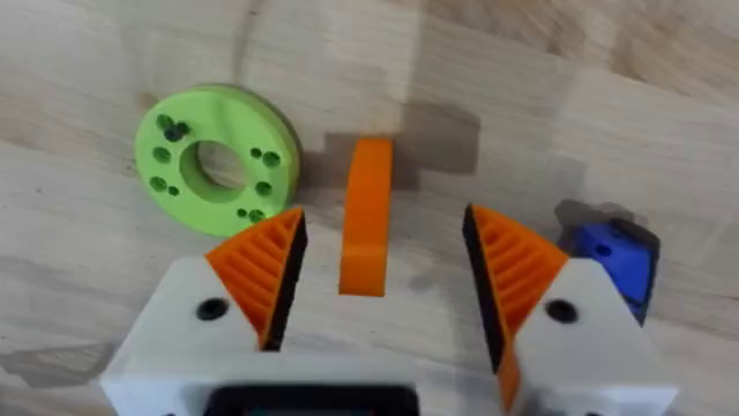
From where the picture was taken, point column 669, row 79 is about 21.4cm away.
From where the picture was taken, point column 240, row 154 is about 22.7cm away.
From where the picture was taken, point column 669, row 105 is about 22.0cm away.
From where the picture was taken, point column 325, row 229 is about 27.0cm away.
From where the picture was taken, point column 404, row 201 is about 25.6cm away.
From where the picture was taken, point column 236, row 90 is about 22.6cm away.
